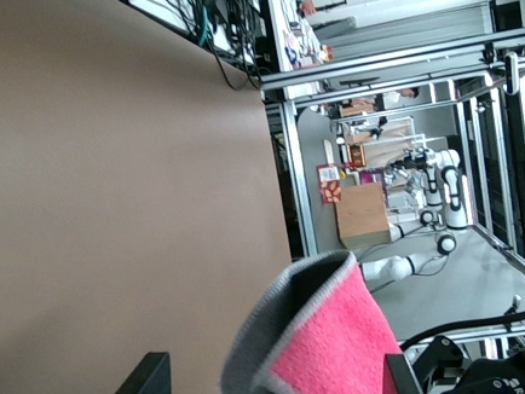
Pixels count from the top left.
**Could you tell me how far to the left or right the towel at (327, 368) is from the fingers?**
right by 1.8 cm

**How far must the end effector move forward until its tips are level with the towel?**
1.3 cm

